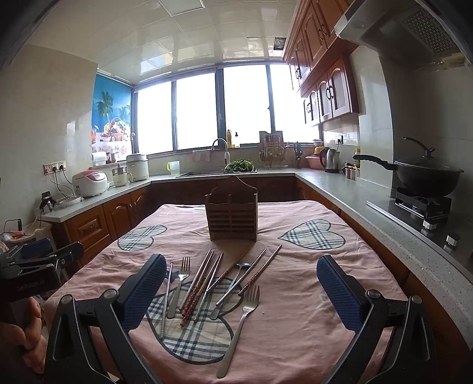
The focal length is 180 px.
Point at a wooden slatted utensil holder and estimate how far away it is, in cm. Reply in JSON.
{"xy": [232, 203], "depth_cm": 50.1}
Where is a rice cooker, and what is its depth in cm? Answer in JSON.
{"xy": [91, 182], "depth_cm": 105.3}
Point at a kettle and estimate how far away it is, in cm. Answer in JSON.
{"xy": [330, 155], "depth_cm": 148.8}
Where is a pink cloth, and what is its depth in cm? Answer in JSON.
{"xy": [294, 338], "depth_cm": 20.1}
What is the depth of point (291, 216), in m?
0.677
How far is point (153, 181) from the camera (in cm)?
168.7
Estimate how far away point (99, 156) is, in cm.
148.3
